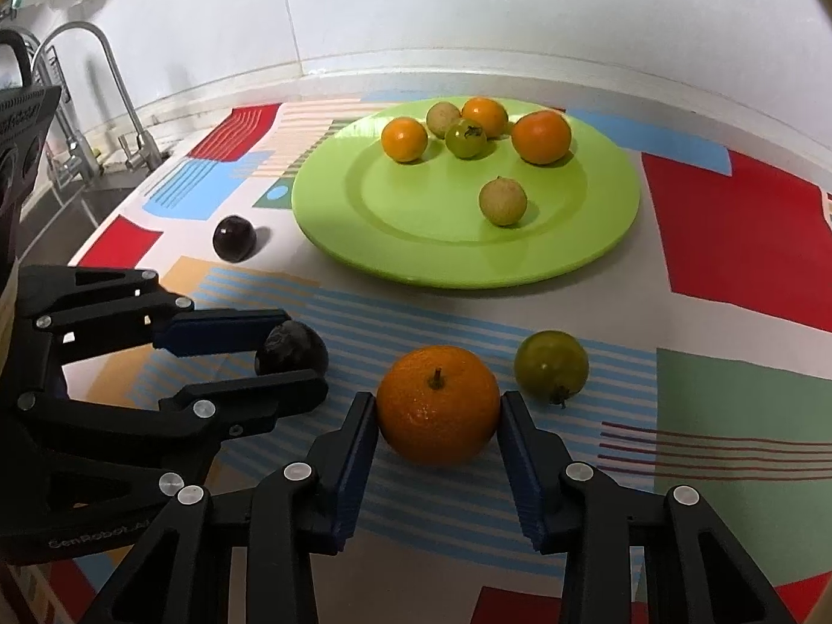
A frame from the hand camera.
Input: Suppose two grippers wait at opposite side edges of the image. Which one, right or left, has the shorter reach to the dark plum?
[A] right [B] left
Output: B
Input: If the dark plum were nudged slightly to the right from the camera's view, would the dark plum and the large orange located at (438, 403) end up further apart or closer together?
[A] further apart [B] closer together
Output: B
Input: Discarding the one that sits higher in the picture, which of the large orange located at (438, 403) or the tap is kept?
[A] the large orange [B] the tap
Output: A
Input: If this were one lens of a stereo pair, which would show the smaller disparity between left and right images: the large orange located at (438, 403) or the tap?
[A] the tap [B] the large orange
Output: A
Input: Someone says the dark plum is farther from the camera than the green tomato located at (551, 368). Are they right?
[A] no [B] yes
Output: B
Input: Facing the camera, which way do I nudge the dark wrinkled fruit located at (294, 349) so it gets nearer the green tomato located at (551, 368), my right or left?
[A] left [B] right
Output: A
